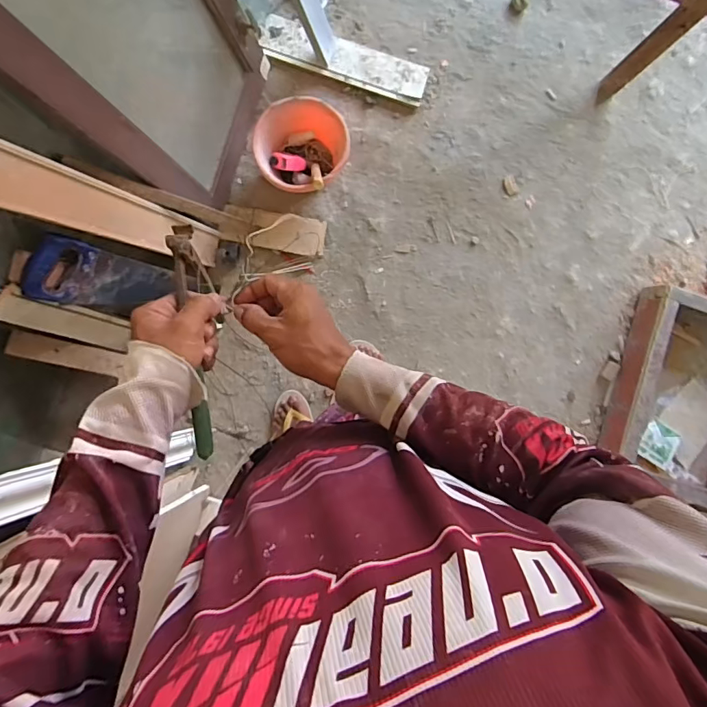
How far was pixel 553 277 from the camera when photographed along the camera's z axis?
1.38 metres

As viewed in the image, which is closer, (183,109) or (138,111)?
(138,111)

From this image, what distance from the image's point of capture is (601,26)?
4.426ft

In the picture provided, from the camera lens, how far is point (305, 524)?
317 mm

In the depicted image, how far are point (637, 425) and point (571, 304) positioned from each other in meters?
0.41

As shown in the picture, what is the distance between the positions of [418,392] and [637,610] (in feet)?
0.78

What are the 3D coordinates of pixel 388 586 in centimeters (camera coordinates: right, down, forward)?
(1.8, 11.3, 23.2)

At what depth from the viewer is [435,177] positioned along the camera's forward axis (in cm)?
135.9

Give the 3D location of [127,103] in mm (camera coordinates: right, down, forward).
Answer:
(-441, -493, 940)

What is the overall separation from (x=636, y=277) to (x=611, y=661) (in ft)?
4.96

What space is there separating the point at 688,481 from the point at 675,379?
31.0 cm

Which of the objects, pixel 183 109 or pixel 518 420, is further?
pixel 183 109

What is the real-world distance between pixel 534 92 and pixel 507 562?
1525 mm

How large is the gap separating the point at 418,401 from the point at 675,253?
141.2cm

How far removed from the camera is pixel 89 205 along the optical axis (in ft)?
3.08

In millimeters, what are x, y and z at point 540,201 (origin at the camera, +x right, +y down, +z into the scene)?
(579, -472, 1380)

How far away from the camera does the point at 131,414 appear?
0.39 m

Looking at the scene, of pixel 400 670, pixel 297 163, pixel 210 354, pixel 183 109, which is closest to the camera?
pixel 400 670

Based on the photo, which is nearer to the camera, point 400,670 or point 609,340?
point 400,670

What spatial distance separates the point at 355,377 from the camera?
42.2 centimetres

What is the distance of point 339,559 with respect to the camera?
267 millimetres

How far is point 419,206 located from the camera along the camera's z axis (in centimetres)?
136.5

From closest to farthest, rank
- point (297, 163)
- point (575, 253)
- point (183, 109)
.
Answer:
point (183, 109)
point (297, 163)
point (575, 253)
